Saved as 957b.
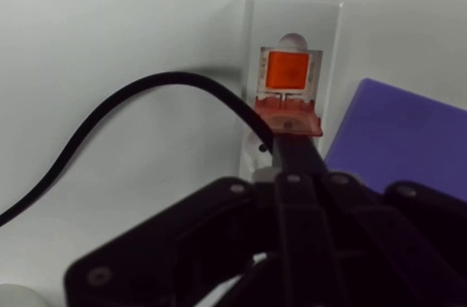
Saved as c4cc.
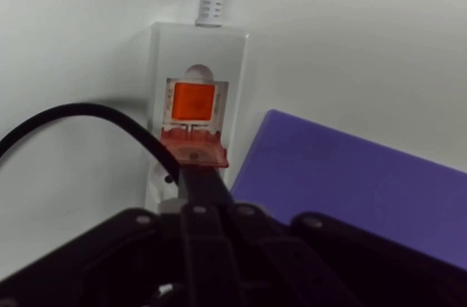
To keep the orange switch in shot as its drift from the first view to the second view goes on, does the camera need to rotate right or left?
left
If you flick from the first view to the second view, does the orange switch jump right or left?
left
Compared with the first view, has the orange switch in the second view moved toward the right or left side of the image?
left
